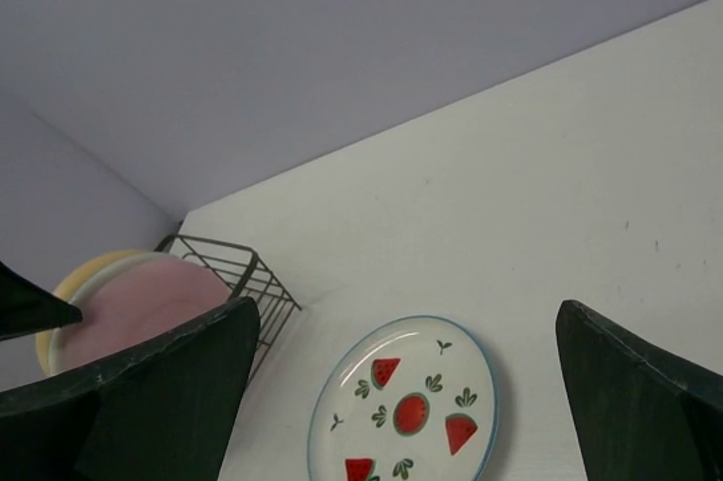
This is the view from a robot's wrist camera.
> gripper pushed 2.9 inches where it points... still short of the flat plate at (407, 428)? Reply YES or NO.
YES
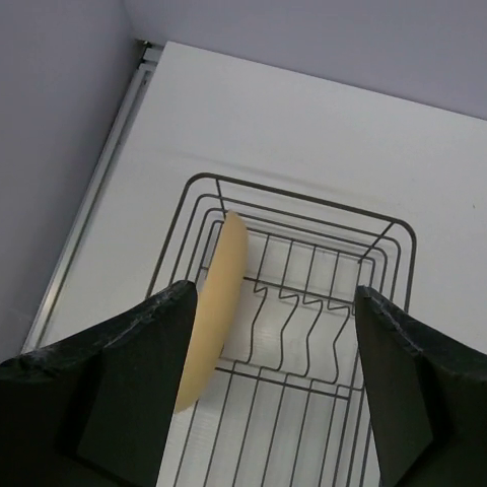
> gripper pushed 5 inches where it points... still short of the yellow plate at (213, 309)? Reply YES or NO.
NO
